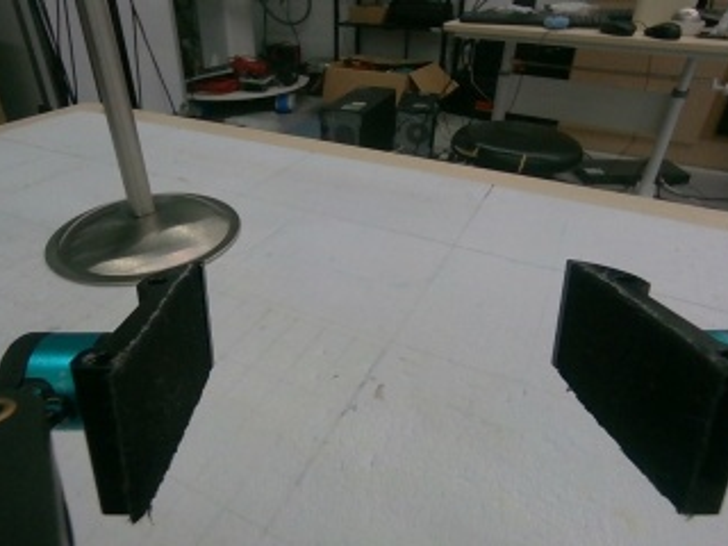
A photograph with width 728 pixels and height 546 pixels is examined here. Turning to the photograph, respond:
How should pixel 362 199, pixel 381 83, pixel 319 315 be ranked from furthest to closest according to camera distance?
pixel 381 83
pixel 362 199
pixel 319 315

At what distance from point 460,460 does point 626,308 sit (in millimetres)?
161

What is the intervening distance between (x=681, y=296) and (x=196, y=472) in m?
0.318

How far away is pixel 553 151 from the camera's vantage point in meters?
1.195

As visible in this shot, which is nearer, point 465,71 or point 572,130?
point 572,130

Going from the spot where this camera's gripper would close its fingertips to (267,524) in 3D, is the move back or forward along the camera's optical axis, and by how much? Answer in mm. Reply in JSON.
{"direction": "forward", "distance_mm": 82}

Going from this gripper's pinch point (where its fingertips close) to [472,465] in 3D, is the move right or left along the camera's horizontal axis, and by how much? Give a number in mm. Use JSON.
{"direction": "right", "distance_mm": 46}

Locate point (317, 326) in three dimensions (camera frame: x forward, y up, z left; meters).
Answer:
(0.299, -0.032, 0.029)

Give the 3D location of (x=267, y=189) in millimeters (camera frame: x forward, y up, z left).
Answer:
(466, 79, 93)

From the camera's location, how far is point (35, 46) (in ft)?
6.142

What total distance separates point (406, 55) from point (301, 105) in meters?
0.825

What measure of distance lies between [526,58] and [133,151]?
2.391 m

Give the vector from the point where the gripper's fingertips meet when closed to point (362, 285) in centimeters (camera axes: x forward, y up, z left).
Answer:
(22.5, -0.2, 0.3)

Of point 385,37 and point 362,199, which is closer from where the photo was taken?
point 362,199

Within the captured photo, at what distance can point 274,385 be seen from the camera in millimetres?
258

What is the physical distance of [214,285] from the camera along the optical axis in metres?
0.332

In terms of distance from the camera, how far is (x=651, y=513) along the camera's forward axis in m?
0.209

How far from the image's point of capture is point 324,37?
136.50 inches

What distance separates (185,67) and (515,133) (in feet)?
7.739

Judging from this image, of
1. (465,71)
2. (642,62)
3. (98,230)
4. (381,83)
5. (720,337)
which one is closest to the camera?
(720,337)

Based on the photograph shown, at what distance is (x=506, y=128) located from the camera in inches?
52.97

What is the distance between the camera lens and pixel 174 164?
1.685ft

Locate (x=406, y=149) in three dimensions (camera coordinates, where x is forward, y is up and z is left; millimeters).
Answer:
(1947, 485, -161)

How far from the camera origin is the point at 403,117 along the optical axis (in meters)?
1.888

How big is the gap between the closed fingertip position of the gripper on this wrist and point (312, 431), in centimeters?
14.2

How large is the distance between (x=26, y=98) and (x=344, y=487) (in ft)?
8.140
